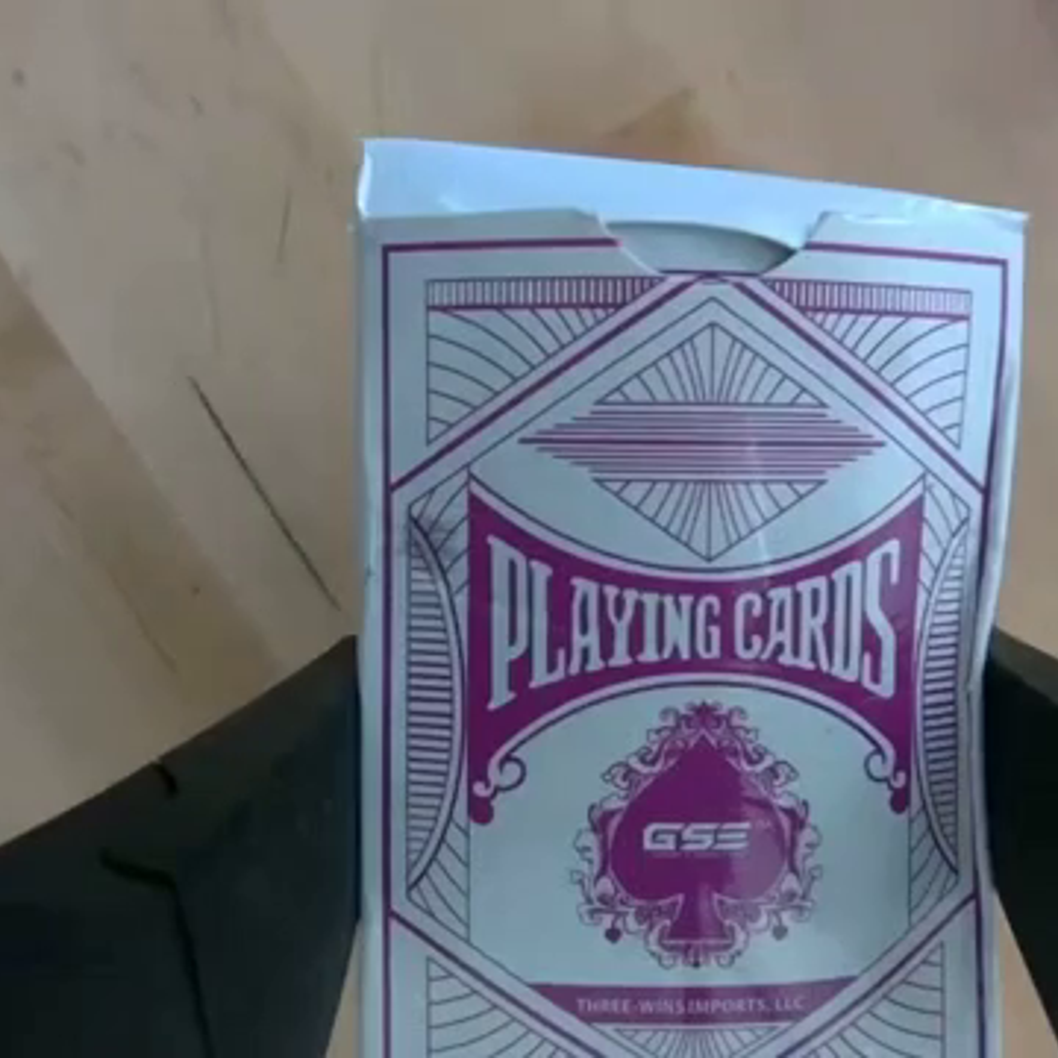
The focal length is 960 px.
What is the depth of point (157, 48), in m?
0.13
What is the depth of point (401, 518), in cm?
8.5
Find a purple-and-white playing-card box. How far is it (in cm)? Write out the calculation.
Position in the image: (686, 589)
Edge pixels: (368, 598), (994, 598)
Size in pixels = 994 - 368 = 626 px
Physical size ~ 5.8 cm
Distance = focal length * physical size / size in pixels = 960 * 5.8 / 626 = 8.9 cm
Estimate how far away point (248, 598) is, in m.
0.13
